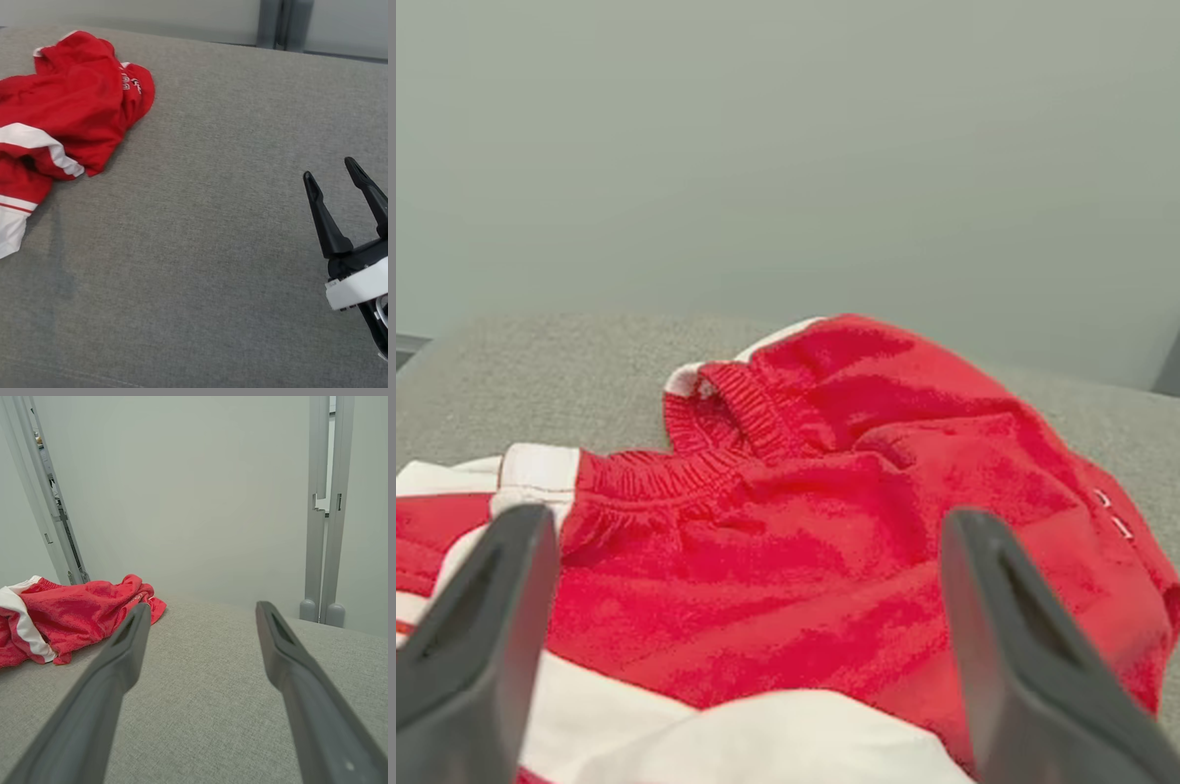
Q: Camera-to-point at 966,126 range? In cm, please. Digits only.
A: 69.8
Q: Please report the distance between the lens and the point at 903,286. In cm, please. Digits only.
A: 78.8
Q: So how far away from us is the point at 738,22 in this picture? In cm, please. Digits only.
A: 67.2
